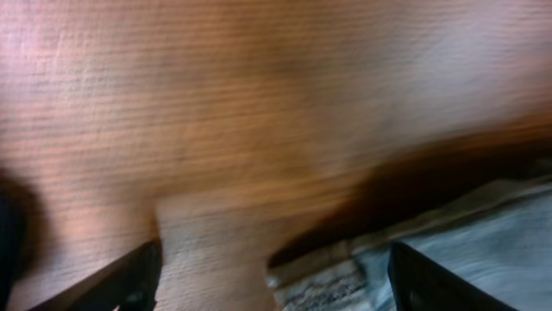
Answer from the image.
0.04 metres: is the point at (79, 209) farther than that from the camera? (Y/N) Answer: Y
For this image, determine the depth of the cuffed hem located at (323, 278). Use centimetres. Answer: 11.1
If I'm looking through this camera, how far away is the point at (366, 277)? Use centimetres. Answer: 11.3
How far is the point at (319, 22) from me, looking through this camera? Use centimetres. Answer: 9.2
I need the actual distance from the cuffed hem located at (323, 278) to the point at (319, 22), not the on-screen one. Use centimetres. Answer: 9.5
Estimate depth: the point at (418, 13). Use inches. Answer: 3.9
